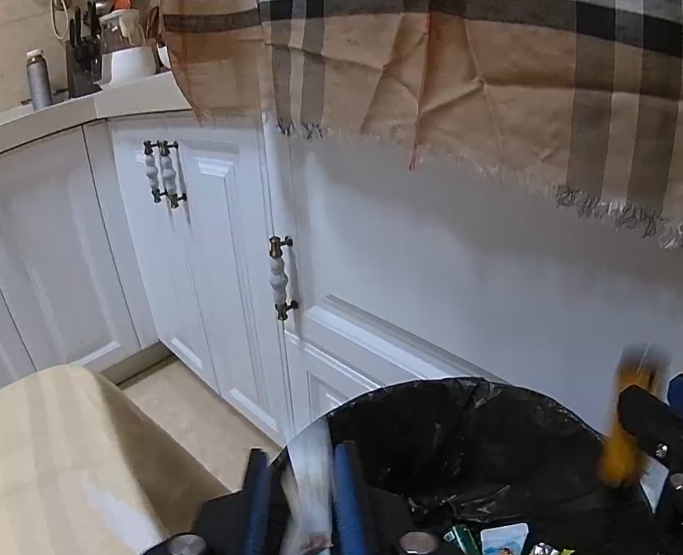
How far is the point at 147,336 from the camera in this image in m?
1.11

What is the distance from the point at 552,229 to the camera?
0.30 metres

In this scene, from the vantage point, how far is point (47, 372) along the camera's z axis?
227 millimetres

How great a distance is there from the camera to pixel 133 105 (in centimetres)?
65.7

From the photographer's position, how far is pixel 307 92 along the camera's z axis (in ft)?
1.13

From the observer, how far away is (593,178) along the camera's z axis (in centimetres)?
22.1

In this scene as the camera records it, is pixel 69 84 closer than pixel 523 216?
No

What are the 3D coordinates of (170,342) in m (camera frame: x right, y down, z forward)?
(-0.446, 0.162, 1.064)

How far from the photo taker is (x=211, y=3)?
1.195 feet

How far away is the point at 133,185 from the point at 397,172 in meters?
0.67

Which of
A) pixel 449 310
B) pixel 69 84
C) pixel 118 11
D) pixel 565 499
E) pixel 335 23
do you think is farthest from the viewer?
pixel 69 84

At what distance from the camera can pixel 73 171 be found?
2.679 feet

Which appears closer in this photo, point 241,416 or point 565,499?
point 565,499

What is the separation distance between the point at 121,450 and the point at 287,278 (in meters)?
0.38

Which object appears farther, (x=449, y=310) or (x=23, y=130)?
(x=23, y=130)

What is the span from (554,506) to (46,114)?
3.402ft

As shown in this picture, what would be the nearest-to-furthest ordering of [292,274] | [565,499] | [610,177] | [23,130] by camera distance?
[610,177]
[565,499]
[292,274]
[23,130]

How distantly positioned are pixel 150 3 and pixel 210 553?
148.4cm

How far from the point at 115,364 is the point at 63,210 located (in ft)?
1.51

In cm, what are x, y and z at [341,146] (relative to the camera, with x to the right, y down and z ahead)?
(0.1, -13.2, 42.4)

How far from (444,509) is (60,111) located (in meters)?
0.97

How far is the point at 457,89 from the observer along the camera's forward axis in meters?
0.26

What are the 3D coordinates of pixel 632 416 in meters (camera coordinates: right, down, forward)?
(0.110, 0.045, 0.130)
